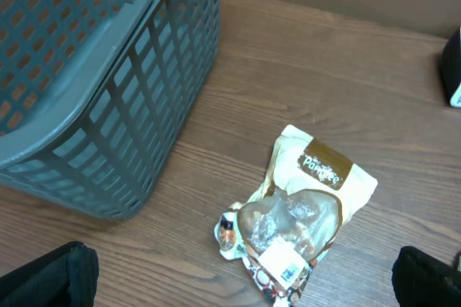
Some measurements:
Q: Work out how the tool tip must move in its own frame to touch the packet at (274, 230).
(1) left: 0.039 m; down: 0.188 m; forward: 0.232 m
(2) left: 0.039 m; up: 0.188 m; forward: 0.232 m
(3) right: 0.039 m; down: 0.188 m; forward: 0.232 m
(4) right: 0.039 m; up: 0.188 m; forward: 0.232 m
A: 3
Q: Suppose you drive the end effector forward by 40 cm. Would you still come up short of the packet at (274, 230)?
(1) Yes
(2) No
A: 2
